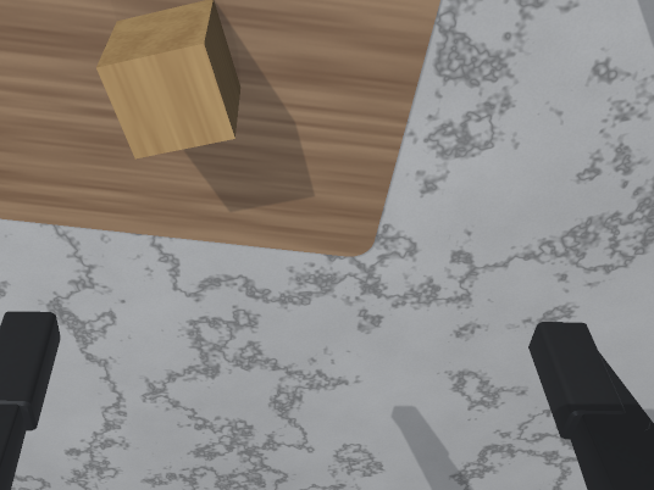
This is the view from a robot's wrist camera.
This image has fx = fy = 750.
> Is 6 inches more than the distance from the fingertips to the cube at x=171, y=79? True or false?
true
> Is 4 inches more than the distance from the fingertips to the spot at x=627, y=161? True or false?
false
